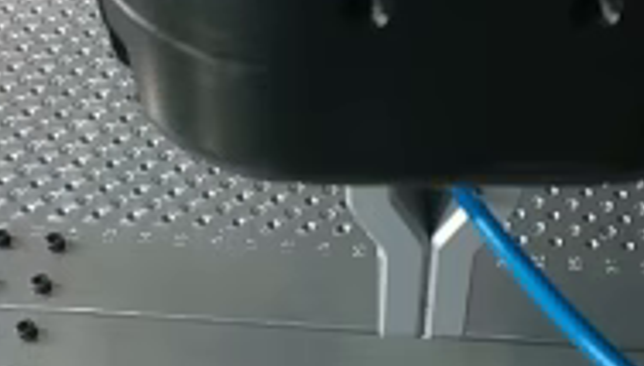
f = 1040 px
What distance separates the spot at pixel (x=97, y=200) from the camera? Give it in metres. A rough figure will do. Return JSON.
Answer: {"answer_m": 0.60}
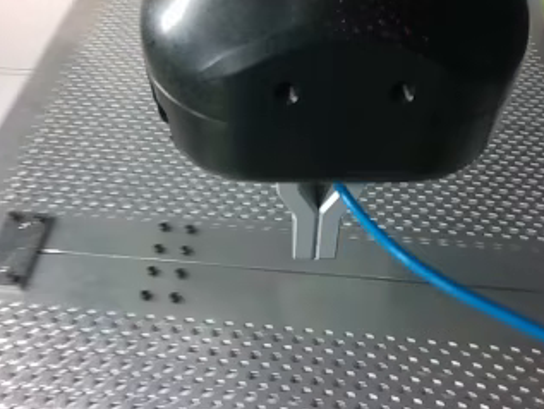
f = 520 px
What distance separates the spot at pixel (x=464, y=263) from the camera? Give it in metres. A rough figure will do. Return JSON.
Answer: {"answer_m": 0.57}
